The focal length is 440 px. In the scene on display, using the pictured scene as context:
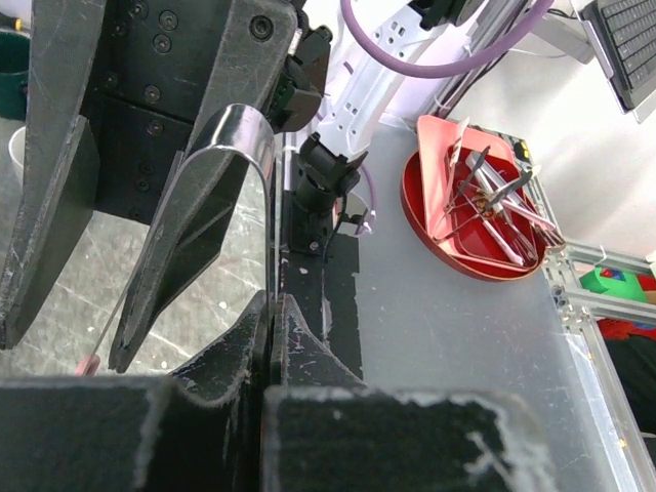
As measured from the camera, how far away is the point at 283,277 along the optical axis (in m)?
0.627

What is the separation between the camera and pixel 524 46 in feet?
2.641

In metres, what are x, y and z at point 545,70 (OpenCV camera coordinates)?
(0.531, -0.431, 1.121)

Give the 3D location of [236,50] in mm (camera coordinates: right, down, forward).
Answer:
(-29, -61, 136)

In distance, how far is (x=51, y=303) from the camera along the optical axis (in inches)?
19.39

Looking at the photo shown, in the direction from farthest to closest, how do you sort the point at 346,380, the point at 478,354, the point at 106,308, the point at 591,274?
the point at 591,274, the point at 478,354, the point at 106,308, the point at 346,380

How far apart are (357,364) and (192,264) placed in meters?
0.473

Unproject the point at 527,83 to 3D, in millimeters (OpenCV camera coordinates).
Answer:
(498, -407, 1145)

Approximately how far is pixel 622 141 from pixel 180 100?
159.5 cm

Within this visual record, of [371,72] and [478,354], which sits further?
[478,354]

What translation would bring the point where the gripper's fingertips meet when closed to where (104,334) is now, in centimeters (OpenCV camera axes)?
(-24.3, 8.5, 34.5)

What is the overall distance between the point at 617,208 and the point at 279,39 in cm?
187.2

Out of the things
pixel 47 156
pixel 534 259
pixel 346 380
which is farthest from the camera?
pixel 534 259

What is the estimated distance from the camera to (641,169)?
1.519 m

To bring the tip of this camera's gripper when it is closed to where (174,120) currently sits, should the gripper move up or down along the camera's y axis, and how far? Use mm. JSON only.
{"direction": "up", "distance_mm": 64}

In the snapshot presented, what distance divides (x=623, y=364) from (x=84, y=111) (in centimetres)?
120.5

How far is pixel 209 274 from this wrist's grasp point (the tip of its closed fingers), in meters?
0.462

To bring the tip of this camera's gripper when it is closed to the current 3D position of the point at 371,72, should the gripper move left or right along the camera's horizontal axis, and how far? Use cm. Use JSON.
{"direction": "right", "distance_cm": 6.7}

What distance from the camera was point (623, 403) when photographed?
740mm

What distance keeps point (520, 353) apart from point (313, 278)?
0.354 m

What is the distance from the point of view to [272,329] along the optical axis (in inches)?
4.22

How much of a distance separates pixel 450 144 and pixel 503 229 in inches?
7.41

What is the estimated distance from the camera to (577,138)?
4.503ft

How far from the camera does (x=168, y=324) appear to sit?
1.743 ft

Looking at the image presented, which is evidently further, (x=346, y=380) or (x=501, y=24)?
(x=501, y=24)

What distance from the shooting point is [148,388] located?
33 mm

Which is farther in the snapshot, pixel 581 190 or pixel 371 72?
pixel 581 190
